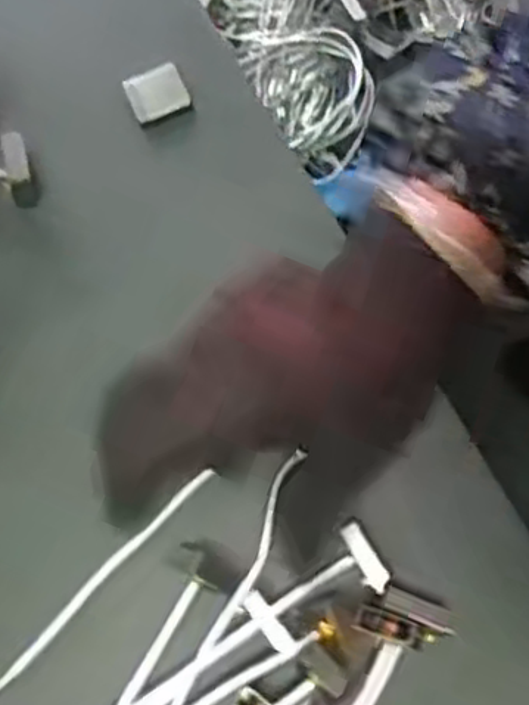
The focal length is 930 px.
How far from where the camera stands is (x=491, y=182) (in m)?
0.325

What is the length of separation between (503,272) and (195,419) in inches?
4.98

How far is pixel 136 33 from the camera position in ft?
1.735

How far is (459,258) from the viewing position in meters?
0.343

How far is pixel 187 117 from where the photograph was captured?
1.694ft

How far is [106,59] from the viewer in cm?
53.1

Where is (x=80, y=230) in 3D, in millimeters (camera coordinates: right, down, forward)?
(-100, -66, 510)

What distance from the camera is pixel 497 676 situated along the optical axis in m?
0.695

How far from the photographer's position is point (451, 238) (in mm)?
343

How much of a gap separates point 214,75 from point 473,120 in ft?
0.756

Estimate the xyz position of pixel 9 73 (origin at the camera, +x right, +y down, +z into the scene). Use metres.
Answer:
(-0.145, -0.159, 0.534)

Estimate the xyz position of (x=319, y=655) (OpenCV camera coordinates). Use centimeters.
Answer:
(2.6, 14.2, 43.8)

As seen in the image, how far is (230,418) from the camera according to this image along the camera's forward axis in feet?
1.125

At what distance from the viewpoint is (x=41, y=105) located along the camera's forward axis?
52.8 centimetres

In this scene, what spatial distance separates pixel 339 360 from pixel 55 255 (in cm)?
22.6

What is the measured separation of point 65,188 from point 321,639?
276mm
